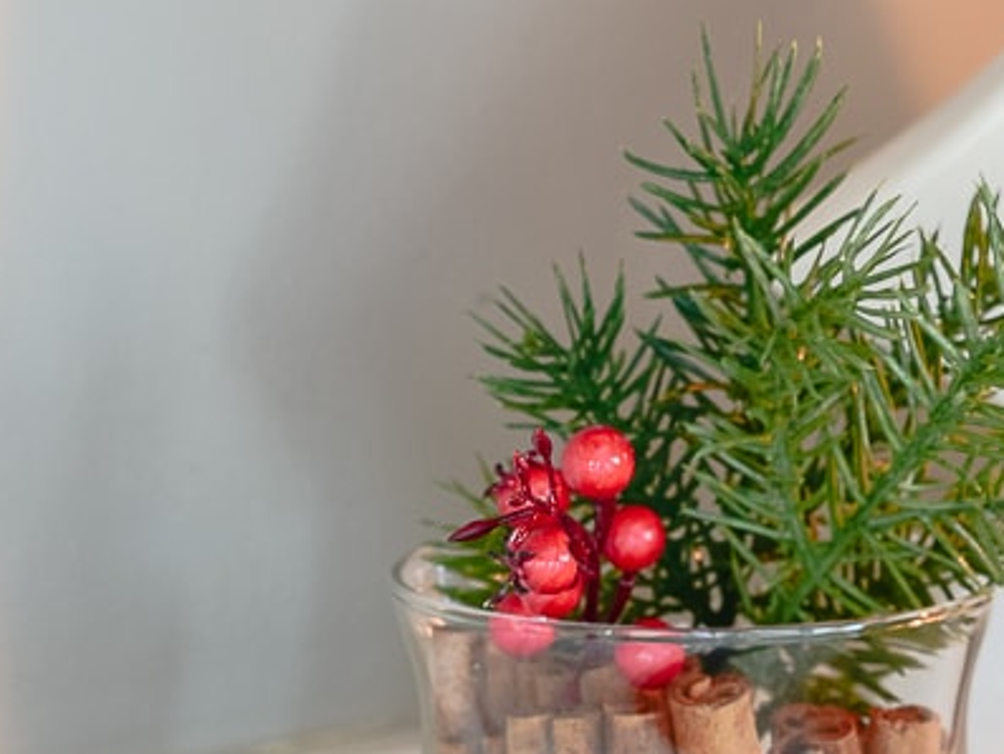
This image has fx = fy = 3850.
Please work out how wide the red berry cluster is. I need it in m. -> 0.026 meters or so.
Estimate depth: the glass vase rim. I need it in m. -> Looks like 0.484 meters.
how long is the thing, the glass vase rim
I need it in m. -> It's 0.074 meters long.
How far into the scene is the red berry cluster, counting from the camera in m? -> About 0.484 meters from the camera.
